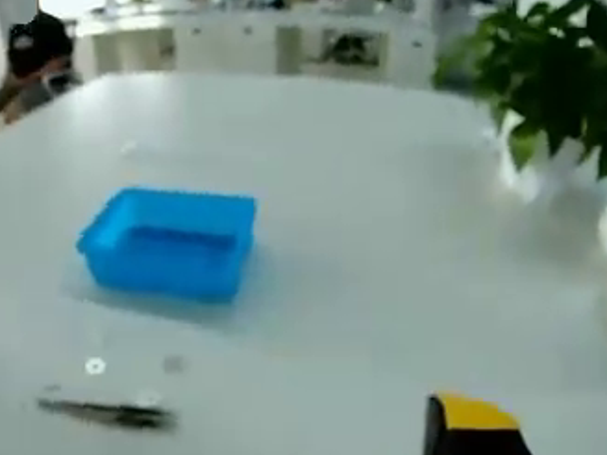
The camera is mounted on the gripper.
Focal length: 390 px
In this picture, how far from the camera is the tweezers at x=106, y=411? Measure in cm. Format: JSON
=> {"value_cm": 25}
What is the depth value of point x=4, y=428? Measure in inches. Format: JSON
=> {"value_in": 8}
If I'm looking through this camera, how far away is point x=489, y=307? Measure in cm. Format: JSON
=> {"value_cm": 39}
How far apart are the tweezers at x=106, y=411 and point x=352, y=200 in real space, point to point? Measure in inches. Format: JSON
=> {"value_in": 15}
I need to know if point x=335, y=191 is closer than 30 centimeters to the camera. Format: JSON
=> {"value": false}
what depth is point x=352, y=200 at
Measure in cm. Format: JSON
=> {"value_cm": 53}
